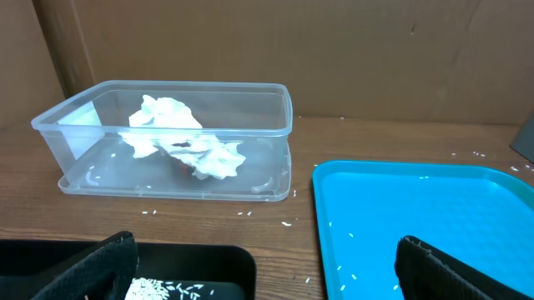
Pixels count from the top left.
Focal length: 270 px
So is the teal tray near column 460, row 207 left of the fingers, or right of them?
right
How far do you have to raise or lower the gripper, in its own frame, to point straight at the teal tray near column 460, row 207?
0.153 m down
